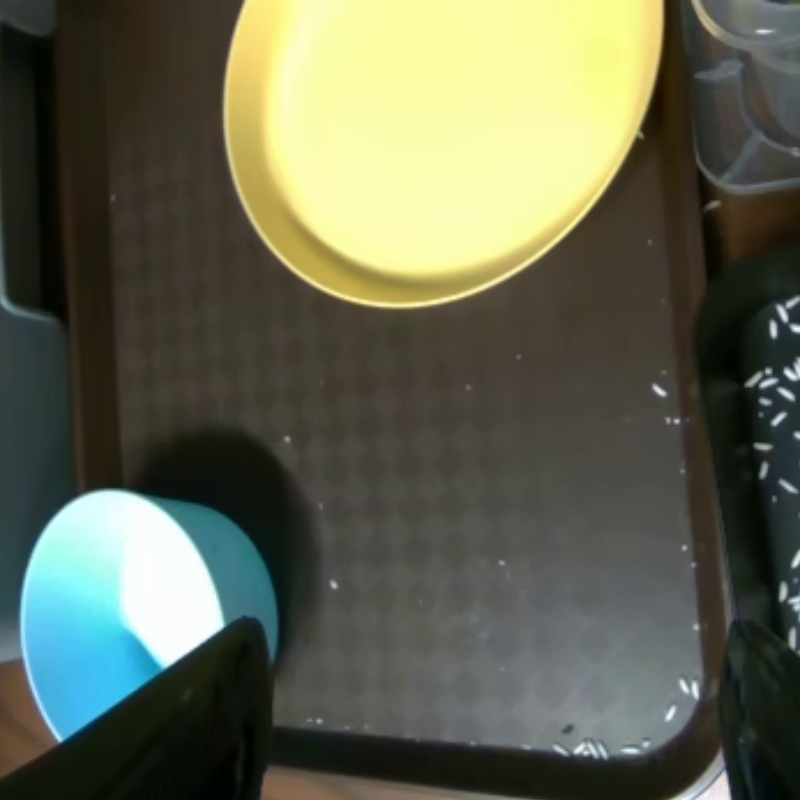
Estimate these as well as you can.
- the light blue bowl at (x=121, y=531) vs the round yellow plate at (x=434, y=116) gripper proximity: round yellow plate
- fingertip plane to the brown tray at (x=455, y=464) (millimetres): 186
- the brown tray L/R of the gripper: left
